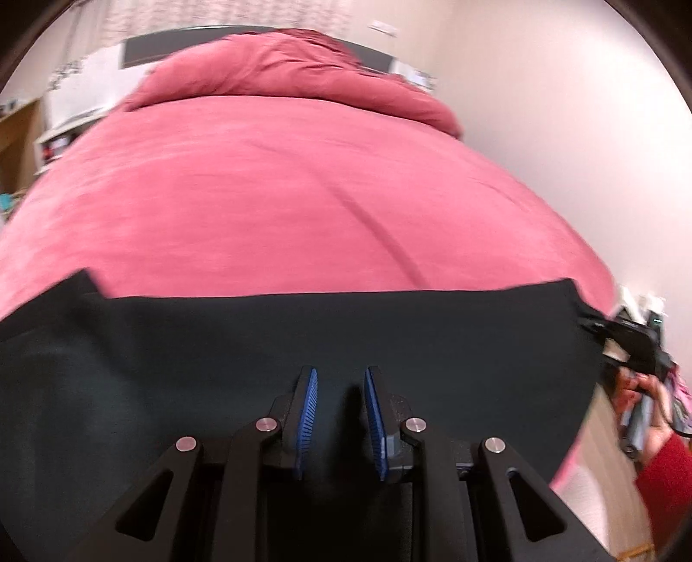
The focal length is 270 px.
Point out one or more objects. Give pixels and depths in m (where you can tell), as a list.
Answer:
- bunched pink duvet (293,69)
- dark headboard (142,51)
- pink-covered bed (281,194): 0.269 m
- pale wall (562,130)

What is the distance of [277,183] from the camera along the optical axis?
11.26 inches

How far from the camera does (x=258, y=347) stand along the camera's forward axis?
118 mm

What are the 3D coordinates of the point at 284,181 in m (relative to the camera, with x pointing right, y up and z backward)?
(-0.069, 0.146, -0.292)

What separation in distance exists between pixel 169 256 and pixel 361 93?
3.826ft

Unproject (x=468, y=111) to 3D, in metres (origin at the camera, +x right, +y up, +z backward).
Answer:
(1.072, 1.623, -1.647)

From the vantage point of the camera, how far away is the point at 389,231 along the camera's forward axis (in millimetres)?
275

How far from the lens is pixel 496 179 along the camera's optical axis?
74.3cm

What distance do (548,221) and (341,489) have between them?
3.086 feet

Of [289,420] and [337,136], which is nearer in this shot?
[289,420]

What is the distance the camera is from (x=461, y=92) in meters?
1.61

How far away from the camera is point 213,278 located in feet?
0.58

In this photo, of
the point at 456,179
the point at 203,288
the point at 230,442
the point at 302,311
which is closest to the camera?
the point at 230,442

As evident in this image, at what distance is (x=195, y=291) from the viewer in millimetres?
165

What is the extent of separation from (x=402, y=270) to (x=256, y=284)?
13.0 centimetres

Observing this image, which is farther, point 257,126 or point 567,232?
point 567,232

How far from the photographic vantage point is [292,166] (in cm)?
32.7

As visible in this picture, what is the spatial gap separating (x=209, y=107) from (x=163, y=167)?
0.47m
